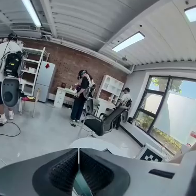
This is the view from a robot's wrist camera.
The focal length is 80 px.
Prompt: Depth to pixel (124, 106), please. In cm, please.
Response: 122.6 cm

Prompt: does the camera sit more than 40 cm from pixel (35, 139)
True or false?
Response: true

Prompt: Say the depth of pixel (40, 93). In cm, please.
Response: 241.6 cm

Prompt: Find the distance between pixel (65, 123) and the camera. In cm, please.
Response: 181.3 cm

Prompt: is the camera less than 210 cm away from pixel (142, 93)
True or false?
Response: false

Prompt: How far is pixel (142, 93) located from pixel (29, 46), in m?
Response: 5.242 m

